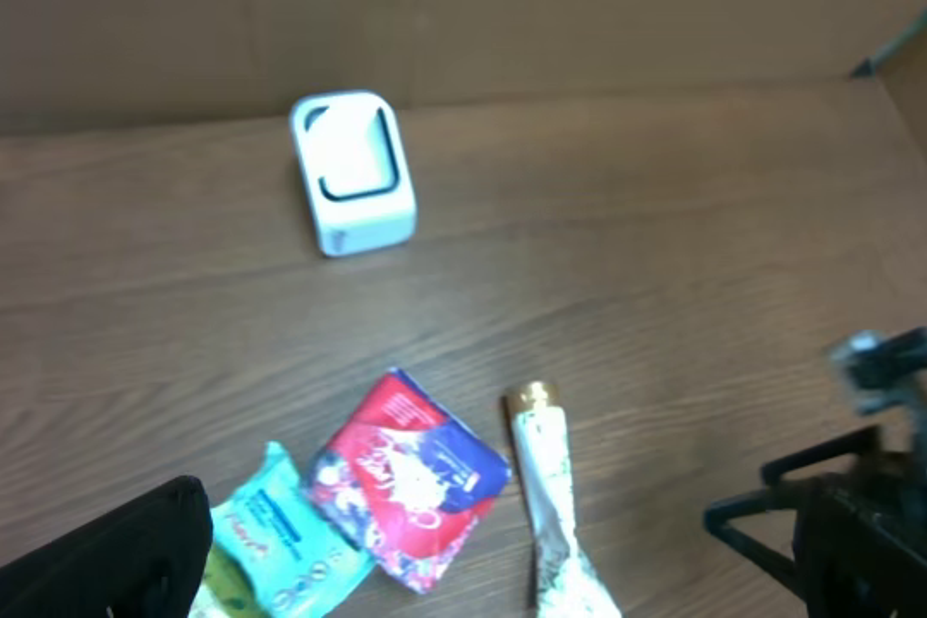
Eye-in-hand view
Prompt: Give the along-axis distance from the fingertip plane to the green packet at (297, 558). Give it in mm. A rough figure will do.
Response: ~225 mm

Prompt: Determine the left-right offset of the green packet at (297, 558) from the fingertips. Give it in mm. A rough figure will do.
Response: left 149 mm

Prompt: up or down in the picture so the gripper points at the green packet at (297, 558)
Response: down

